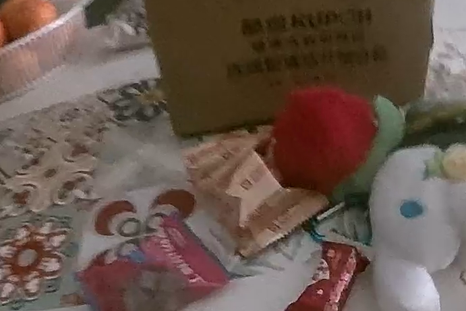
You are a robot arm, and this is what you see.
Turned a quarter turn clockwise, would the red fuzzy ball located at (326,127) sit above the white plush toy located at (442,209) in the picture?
yes
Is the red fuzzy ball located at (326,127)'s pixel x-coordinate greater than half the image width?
yes
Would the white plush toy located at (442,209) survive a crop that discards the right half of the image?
no
